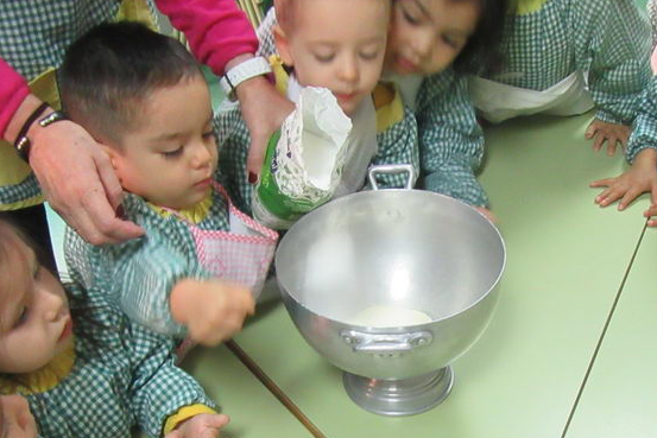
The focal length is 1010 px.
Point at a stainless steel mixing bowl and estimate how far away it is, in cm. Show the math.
Location: (392, 275)
Endpoints: (372, 191), (414, 413)
Size in pixels = √((414 − 372)² + (413 − 191)²) = 226 px
Real size ≈ 27.4 cm
Distance from the camera = focal length × real size / size in pixels = 1010 × 27.4 / 226 = 122.5 cm
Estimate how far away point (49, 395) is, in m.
1.098
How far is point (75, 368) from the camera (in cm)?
112.6
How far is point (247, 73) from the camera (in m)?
1.305
